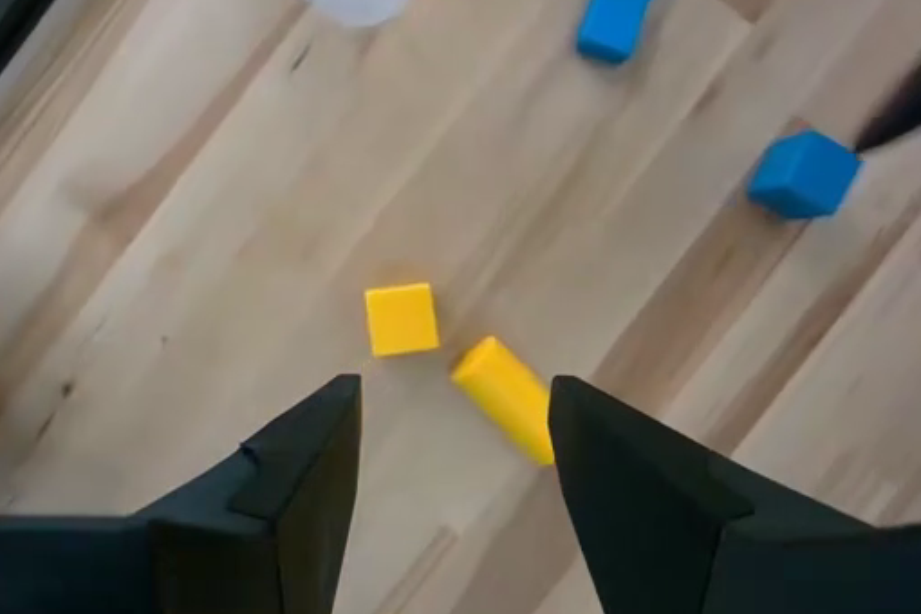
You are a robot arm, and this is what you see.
To back off from the yellow cube at pixel <403, 316>, should the gripper slide right or left?
Options: right | left
Answer:
right
Are the robot's fingers to the left of the yellow bar at pixel <502, 392>?
Options: Yes | No
Answer:
Yes
